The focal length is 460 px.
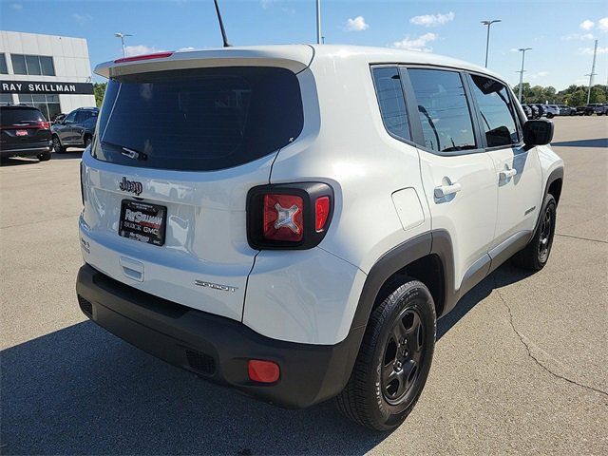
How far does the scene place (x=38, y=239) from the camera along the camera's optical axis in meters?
5.82

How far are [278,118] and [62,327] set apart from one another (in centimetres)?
265

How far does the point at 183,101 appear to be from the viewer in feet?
7.00

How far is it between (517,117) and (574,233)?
2.80m

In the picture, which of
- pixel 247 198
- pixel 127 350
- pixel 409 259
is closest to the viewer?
pixel 247 198

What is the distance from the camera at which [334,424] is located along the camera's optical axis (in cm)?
243

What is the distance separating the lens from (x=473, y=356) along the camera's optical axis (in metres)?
3.02

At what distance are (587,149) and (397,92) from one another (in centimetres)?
1661

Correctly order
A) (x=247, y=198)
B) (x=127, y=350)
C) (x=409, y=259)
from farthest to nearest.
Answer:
(x=127, y=350), (x=409, y=259), (x=247, y=198)

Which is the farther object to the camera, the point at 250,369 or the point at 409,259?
the point at 409,259

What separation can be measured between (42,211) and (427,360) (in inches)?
280

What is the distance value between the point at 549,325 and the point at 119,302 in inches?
118

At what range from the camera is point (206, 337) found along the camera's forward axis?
1872 mm

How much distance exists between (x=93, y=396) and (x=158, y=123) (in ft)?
5.33

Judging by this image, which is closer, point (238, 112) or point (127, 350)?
point (238, 112)

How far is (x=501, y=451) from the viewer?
219cm

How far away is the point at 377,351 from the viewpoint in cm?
206

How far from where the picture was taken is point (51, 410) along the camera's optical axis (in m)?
2.54

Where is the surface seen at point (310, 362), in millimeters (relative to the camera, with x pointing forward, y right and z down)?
(1840, 25, 539)

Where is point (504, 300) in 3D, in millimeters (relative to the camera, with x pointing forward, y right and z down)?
(3889, 1704, 616)

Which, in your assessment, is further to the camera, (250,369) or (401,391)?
(401,391)

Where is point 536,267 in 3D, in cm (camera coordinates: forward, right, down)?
(444, 225, 38)

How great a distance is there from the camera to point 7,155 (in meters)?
13.8
